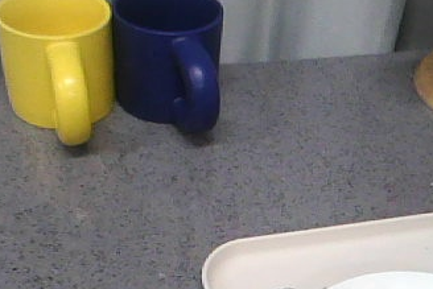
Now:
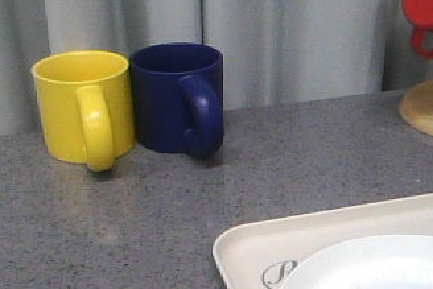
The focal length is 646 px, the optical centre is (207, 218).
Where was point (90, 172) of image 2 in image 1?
[61, 144]
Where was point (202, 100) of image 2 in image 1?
[197, 71]
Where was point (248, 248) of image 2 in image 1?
[242, 270]
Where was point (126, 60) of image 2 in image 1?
[107, 5]
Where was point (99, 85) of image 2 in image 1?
[75, 41]
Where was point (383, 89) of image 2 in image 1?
[397, 48]
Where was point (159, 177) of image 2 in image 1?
[141, 155]
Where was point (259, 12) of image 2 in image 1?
out of view
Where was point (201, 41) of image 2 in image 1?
out of view
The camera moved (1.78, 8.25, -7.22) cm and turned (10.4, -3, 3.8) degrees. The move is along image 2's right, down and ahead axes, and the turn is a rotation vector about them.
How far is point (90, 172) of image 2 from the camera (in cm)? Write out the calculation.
In image 1: (61, 144)
Lens distortion: small
Without the rotation = (61, 144) rotated by (-10.4, 3, -3.8) degrees = (96, 270)
Shift in y = 270 - 172 = 98 px
Pixels from centre = 270 - 218 = 52 px
Depth = (focal length · move down - pixels from centre · move ahead) / shift = (646 · 8.25 - 52 · (-7.22)) / 98 = (5329.5 - (-375.44)) / 98 = 5704.94 / 98 = 58.2 cm
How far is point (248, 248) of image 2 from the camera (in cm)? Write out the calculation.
In image 1: (242, 270)
Lens distortion: small
Without the rotation = (242, 270) rotated by (-10.4, 3, -3.8) degrees = (285, 388)
Shift in y = 388 - 248 = 140 px
Pixels from centre = 388 - 218 = 170 px
Depth = (focal length · move down - pixels from centre · move ahead) / shift = (646 · 8.25 - 170 · (-7.22)) / 140 = (5329.5 - (-1227.4)) / 140 = 6556.9 / 140 = 46.8 cm
